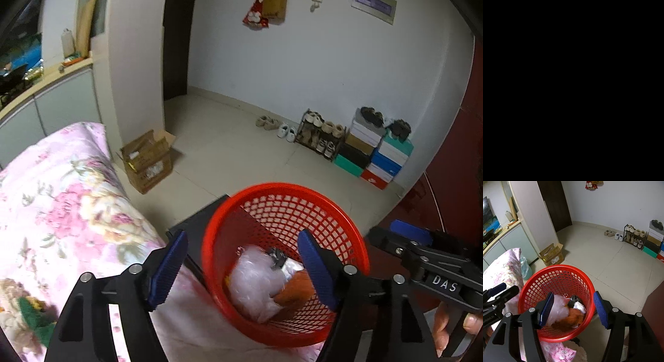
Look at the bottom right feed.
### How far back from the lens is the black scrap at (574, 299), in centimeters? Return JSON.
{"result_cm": 30.4}

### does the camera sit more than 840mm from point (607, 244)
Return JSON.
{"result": true}

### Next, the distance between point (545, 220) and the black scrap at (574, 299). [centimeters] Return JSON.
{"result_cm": 101.7}

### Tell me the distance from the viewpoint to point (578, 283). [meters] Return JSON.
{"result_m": 0.249}

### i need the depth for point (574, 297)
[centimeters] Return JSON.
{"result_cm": 31.3}

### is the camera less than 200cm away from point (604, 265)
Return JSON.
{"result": true}

